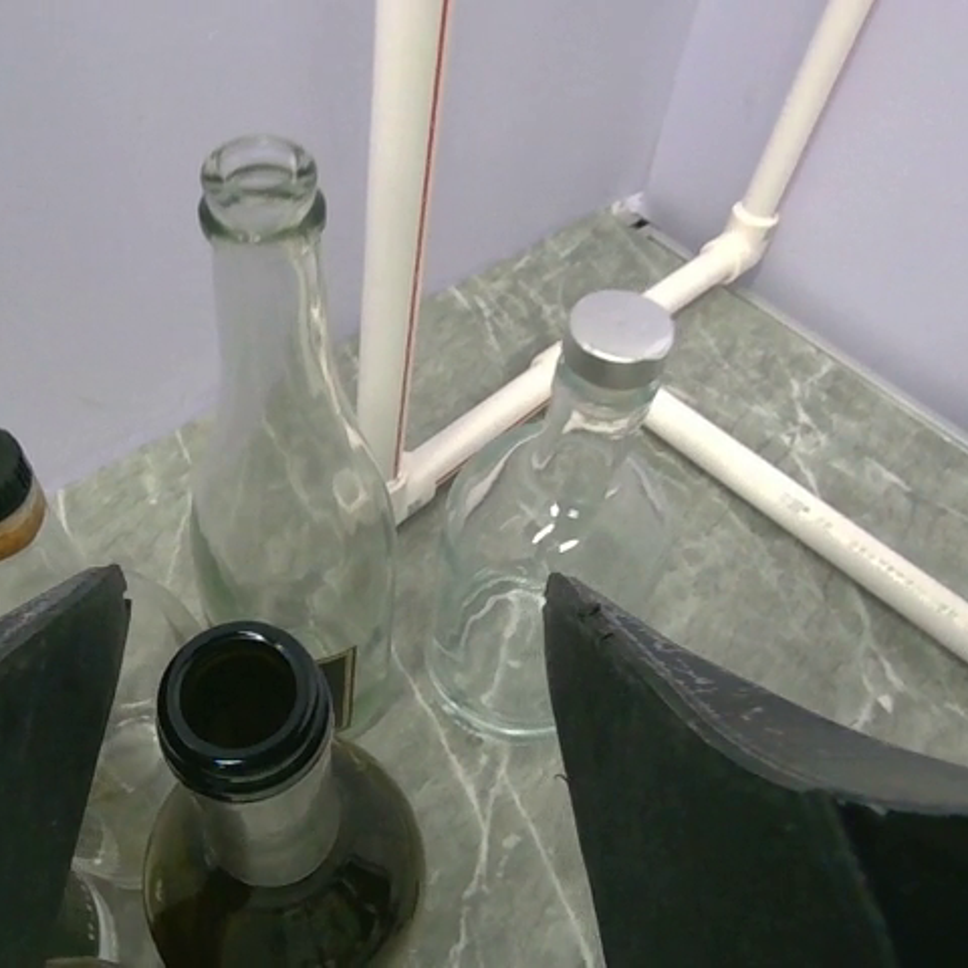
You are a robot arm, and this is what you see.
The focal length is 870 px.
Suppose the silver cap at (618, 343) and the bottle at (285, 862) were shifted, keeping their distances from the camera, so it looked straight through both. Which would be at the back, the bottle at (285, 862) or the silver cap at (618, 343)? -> The silver cap.
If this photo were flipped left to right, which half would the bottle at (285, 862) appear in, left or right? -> Right.
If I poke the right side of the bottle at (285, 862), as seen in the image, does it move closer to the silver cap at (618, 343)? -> No.
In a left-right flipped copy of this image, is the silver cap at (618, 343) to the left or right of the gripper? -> Left.
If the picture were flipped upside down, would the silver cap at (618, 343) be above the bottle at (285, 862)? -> No.
